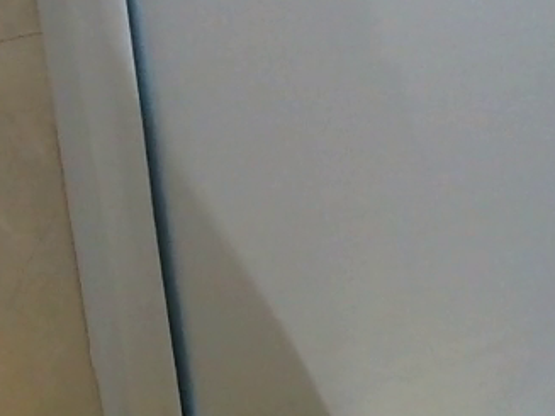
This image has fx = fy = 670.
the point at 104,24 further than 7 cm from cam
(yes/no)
yes
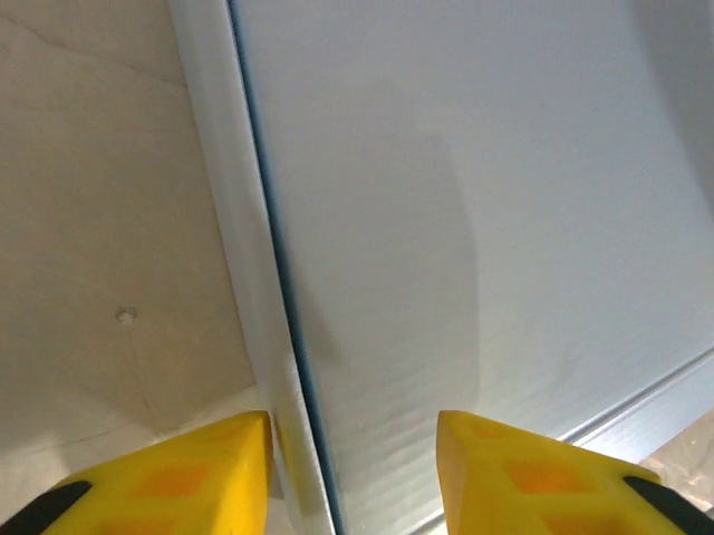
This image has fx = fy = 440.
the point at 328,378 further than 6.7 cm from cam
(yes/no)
yes
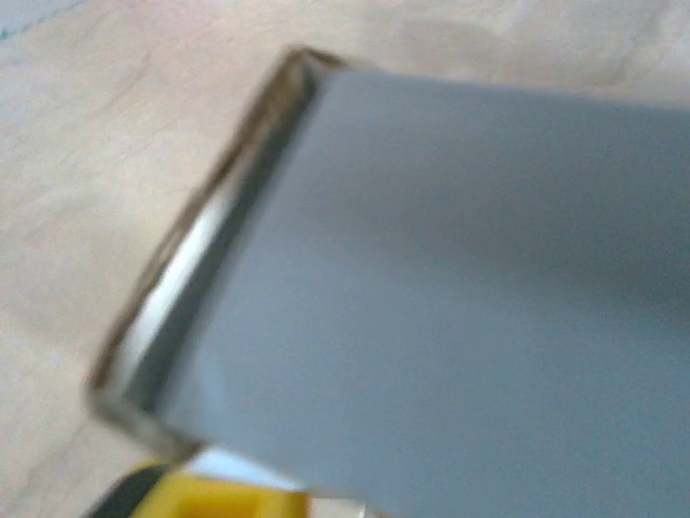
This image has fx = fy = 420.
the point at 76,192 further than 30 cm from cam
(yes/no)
no
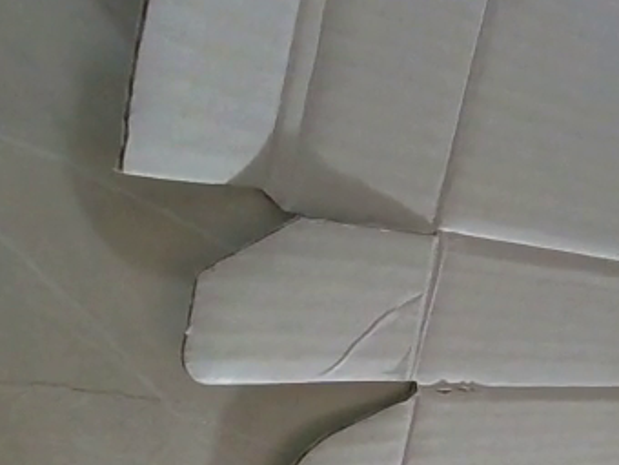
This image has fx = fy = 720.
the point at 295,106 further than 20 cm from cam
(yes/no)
no
